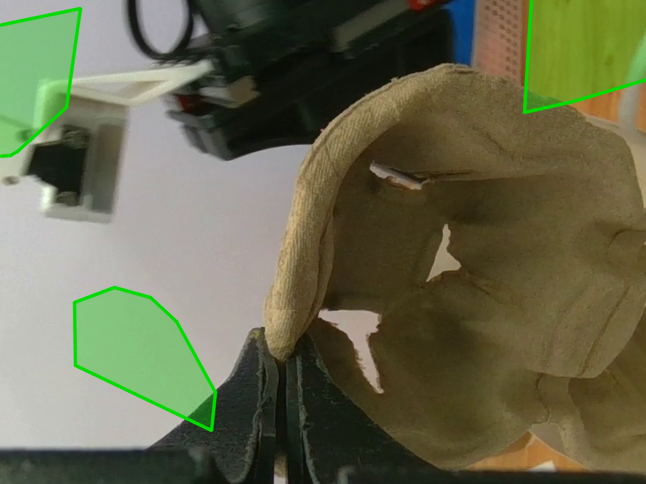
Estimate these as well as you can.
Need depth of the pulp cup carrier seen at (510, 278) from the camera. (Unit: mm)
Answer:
Maybe 164mm.
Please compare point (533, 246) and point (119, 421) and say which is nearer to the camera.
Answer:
Point (533, 246), by the look of it.
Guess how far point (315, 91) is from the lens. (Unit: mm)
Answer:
I'd estimate 200mm.
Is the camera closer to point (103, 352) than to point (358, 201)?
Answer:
No
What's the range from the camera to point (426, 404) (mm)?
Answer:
The camera is 158mm from point (426, 404).
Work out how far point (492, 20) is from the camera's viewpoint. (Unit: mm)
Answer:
Its depth is about 626mm.
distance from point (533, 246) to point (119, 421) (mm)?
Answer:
Roughly 632mm.
